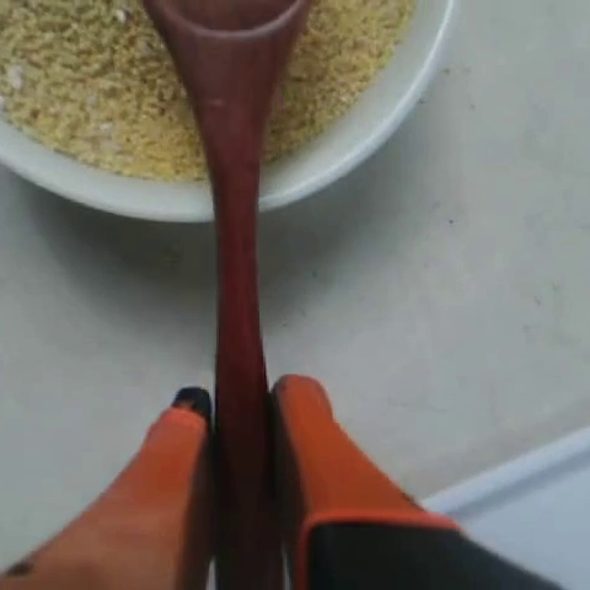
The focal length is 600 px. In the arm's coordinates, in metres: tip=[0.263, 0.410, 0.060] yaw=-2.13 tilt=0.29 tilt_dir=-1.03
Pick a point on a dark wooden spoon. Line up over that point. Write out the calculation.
Dark wooden spoon: at (230, 46)
Spot straight below the gripper: (246, 440)
Gap right in the picture ≈ -0.004 m
Gap up in the picture ≈ 0.075 m
Picture right, in the arm's axes = (cos(yaw), sin(yaw)) = (cos(-2.13), sin(-2.13)) = (-0.531, -0.848)
Picture up, in the arm's axes = (-sin(yaw), cos(yaw)) = (0.848, -0.531)
Move = gap right × picture right + gap up × picture up = -0.004 × (-0.531, -0.848) + 0.075 × (0.848, -0.531) = (0.066, -0.036) m
New position = tip + move = (0.263, 0.410) + (0.066, -0.036) = (0.329, 0.374) m
Distance to move = √(0.066² + (-0.036)²) = 0.075 m
Lined up before the move (within 0.02 m)? 0.075 ≥ 0.02, so no
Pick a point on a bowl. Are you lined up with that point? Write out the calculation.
Bowl: at (355, 135)
Spot straight below the gripper: (246, 440)
Gap right in the picture ≈ 0.028 m
Gap up in the picture ≈ 0.063 m
Picture right, in the arm's axes = (cos(yaw), sin(yaw)) = (cos(-2.13), sin(-2.13)) = (-0.531, -0.848)
Picture up, in the arm's axes = (-sin(yaw), cos(yaw)) = (0.848, -0.531)
Move = gap right × picture right + gap up × picture up = 0.028 × (-0.531, -0.848) + 0.063 × (0.848, -0.531) = (0.039, -0.057) m
New position = tip + move = (0.263, 0.410) + (0.039, -0.057) = (0.302, 0.353) m
Distance to move = √(0.039² + (-0.057)²) = 0.069 m
Lined up (within 0.02 m)? 0.069 ≥ 0.02, so no
